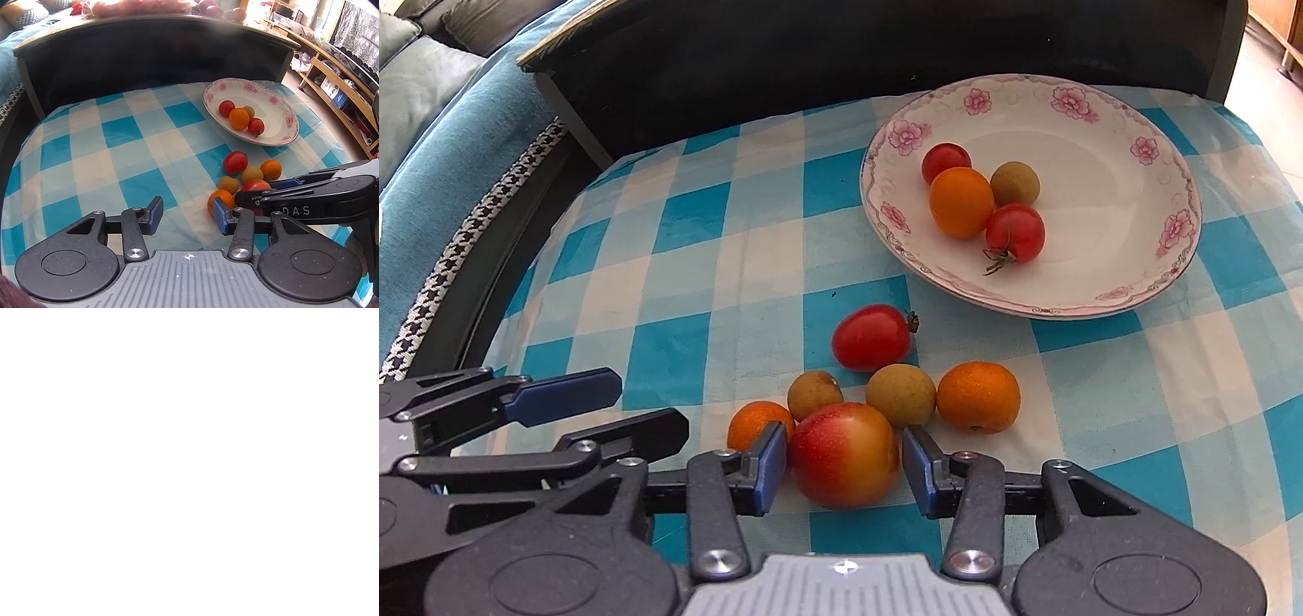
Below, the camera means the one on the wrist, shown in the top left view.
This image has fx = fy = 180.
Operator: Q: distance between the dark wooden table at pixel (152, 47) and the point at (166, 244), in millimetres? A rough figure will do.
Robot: 299
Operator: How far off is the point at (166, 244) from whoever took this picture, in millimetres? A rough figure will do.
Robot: 166
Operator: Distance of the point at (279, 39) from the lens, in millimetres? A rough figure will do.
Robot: 288
